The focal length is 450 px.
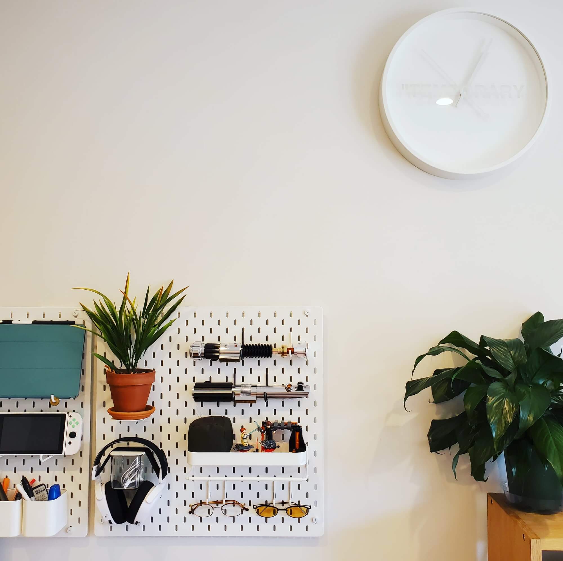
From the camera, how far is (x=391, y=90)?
1.24 meters

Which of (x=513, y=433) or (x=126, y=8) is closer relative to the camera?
(x=513, y=433)

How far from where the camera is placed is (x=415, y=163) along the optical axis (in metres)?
1.25

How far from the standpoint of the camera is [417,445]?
120 cm

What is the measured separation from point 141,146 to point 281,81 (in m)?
0.44

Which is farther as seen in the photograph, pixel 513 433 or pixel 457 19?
pixel 457 19

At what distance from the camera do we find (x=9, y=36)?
130 centimetres

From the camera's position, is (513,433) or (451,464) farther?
(451,464)

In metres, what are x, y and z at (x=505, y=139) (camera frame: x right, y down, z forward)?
(0.61, -0.39, 1.24)

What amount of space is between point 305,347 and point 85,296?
62 cm

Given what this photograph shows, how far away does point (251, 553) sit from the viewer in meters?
1.19

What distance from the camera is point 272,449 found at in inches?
43.9

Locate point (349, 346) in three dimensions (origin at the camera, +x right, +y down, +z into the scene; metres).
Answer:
(0.19, 0.18, 1.22)

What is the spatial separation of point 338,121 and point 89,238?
77 centimetres

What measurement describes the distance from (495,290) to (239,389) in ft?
2.43

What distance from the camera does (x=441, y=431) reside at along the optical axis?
1121 mm

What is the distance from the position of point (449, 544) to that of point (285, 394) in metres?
0.59

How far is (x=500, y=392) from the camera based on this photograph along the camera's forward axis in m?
0.95

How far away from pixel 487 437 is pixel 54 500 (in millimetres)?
1059

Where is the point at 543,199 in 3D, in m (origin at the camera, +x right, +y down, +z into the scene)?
(0.73, -0.22, 1.25)

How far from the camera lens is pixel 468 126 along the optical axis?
1.24 metres
